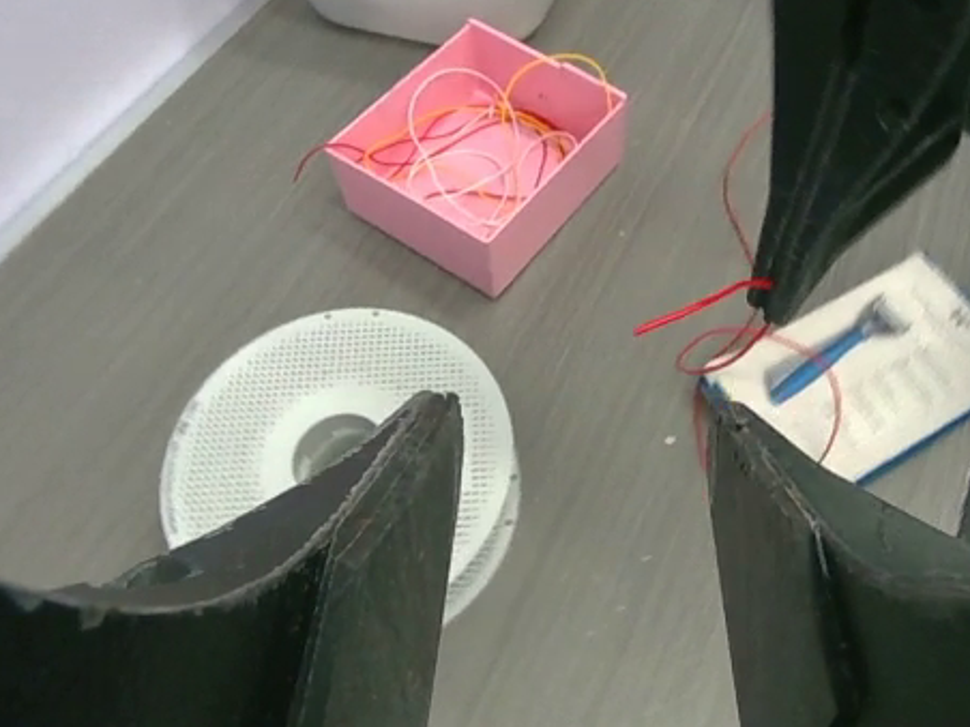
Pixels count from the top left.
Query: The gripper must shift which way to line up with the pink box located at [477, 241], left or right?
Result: left
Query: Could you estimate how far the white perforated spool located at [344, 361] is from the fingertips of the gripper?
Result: roughly 39.6 cm
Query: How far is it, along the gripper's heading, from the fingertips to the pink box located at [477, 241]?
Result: roughly 31.2 cm
